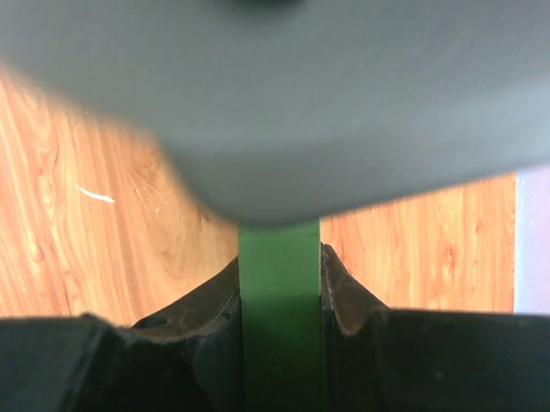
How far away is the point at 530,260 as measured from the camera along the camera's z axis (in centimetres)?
58.0

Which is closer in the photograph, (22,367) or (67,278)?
(22,367)

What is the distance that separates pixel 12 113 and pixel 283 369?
1.073 ft

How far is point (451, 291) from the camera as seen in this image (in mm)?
552

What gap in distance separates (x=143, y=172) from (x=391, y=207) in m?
0.306

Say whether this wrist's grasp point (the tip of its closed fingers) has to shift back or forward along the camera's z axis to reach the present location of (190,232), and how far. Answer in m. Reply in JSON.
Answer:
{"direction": "forward", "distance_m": 0.234}

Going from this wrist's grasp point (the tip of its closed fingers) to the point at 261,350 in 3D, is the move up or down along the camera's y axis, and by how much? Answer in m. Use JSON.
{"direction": "down", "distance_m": 0.021}

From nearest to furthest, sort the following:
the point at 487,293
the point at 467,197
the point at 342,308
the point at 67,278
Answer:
1. the point at 342,308
2. the point at 67,278
3. the point at 467,197
4. the point at 487,293

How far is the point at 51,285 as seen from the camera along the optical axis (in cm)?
34.5

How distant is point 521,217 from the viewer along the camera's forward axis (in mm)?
579

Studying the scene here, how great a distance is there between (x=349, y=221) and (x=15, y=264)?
1.120ft

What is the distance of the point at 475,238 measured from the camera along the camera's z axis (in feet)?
1.817

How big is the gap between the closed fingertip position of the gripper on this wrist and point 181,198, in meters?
0.247

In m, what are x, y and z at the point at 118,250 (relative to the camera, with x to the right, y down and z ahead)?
(-0.148, 0.042, 0.361)

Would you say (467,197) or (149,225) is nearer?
(149,225)

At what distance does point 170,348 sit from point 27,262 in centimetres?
35.2

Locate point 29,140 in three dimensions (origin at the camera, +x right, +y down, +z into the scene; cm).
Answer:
(-20.5, -5.5, 32.0)

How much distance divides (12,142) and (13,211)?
0.189 feet

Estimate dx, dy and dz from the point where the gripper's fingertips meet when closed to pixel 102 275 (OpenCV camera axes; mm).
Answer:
(-166, 49, 210)

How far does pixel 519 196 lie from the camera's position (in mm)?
574

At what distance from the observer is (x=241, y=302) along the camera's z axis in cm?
9.4

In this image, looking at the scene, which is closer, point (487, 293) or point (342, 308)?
point (342, 308)

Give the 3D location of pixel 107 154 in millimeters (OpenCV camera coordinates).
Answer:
(-151, -47, 344)

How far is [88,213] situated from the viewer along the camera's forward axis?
1.136 feet

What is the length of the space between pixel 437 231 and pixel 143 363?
1.757ft

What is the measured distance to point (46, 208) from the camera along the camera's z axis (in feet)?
1.092

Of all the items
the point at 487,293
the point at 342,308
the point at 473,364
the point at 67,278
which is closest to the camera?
the point at 473,364
